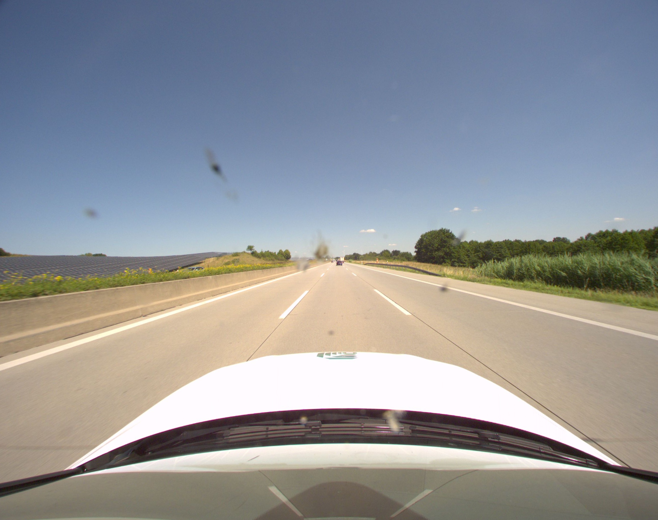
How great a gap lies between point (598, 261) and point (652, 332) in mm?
9867

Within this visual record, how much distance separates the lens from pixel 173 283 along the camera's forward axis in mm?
8839

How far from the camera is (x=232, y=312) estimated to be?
7.40m

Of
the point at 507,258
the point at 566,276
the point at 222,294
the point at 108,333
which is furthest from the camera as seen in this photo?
the point at 507,258

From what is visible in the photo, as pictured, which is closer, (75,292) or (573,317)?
(75,292)

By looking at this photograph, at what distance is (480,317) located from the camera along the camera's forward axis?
20.6 feet

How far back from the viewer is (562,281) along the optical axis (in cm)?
1426

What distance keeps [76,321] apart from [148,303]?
2087 millimetres

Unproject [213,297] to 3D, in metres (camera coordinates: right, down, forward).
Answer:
(-5.17, 1.67, 10.63)

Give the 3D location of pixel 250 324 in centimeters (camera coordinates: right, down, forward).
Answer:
(-200, 157, 592)

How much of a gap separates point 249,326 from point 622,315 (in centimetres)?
926

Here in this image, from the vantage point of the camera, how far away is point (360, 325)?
5643 millimetres

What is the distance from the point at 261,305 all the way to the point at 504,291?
10.3 m

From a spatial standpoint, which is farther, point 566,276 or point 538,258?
point 538,258

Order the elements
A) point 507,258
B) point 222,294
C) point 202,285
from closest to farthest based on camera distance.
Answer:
point 202,285, point 222,294, point 507,258

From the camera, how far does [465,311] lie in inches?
275

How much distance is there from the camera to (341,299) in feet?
31.3

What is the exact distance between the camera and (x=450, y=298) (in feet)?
30.3

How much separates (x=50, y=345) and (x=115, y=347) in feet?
4.49

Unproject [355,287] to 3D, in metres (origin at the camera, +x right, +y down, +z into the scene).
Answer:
(1.19, 1.58, 13.54)

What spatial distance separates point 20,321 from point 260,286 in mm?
10817

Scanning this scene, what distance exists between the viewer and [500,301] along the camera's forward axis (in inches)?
334

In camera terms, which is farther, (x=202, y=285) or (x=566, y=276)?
(x=566, y=276)
